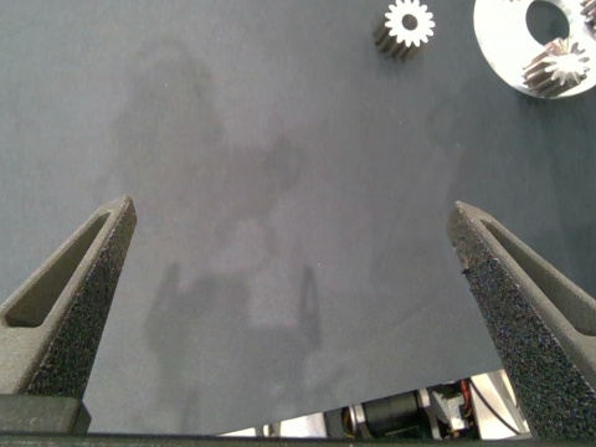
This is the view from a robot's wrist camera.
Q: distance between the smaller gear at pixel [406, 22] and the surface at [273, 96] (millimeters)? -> 129 millimeters
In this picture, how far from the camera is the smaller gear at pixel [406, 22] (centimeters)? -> 35 centimeters
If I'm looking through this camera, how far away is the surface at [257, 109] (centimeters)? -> 33 centimeters
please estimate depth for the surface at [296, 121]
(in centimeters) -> 34 centimeters
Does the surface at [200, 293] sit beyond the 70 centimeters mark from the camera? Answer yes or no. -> no
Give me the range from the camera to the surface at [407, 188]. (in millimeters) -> 353 millimeters
